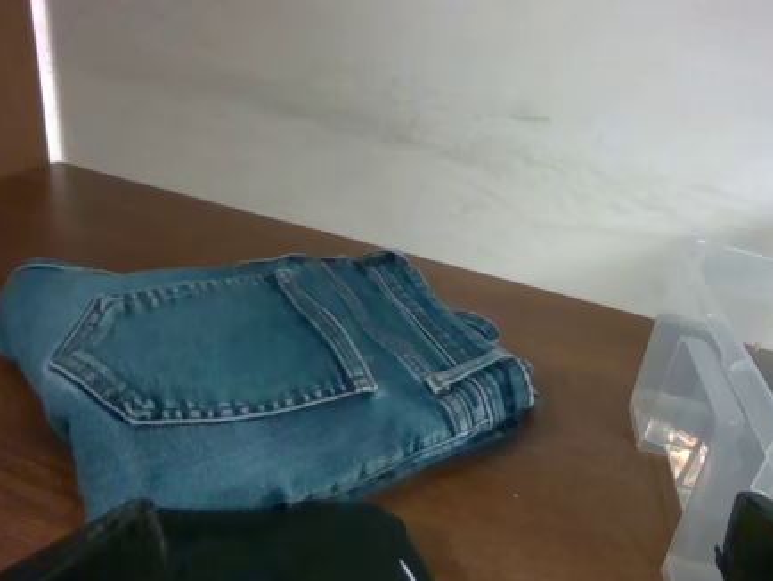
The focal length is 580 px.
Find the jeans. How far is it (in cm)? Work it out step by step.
Position in the image: (260, 384)
Edge pixels: (34, 389), (529, 376)
Size in the image = √((529 - 34)² + (389 - 376)²) = 495 px
Actual size ≈ 28.0 cm
Depth = focal length × actual size / size in the image = 580 × 28.0 / 495 = 32.8 cm
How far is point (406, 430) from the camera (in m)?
0.320
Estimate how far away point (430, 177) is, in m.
0.602
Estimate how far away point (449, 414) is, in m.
0.336
